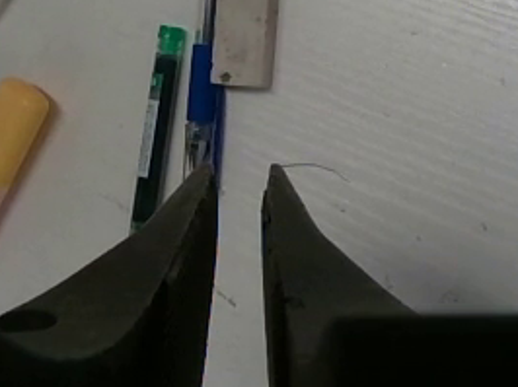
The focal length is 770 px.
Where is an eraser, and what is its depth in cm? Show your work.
Location: (246, 26)
Endpoints: (216, 10), (278, 14)
Size in pixels = √((278 − 216)² + (14 − 10)²) = 62 px
Real size ≈ 2.3 cm
Distance from the camera = focal length × real size ÷ size in pixels = 770 × 2.3 ÷ 62 = 28.6 cm
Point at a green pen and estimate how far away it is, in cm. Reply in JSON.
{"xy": [156, 139], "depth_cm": 29.5}
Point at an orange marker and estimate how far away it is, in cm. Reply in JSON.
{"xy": [12, 119], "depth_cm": 30.4}
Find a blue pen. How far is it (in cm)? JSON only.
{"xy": [203, 123], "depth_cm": 28.7}
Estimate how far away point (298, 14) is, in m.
0.281
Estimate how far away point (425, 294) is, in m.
0.266
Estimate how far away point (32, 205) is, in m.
0.321
